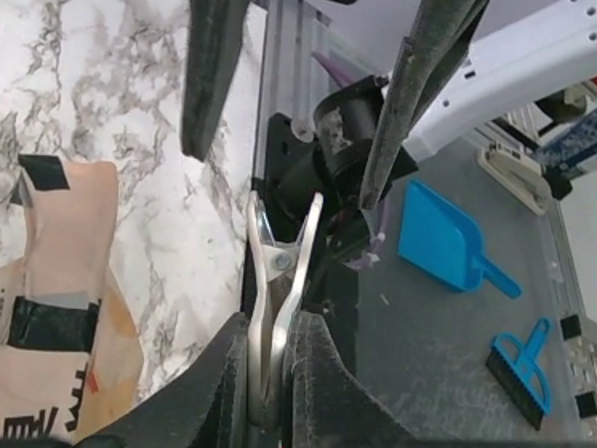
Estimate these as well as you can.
[request] Say the depth of the spot at (x=592, y=228). [centimeters]
[reply] 239.4 centimetres
[request] For this image, determine the depth of the spot at (x=532, y=375). [centimeters]
[reply] 73.3 centimetres
[request] Which is the far one, the spot at (x=55, y=40) or the spot at (x=218, y=437)?
[reply] the spot at (x=55, y=40)
[request] For the spot at (x=344, y=332) and the spot at (x=412, y=221), whose distance to the camera is larger?
[reply] the spot at (x=412, y=221)
[request] From this vantage point, how far off is the spot at (x=392, y=319) in centimeters?
[reply] 62.5 centimetres
[request] I need the actual distance from the spot at (x=344, y=332) to the spot at (x=55, y=40), not the on-screen one. [centimeters]
[reply] 35.0 centimetres
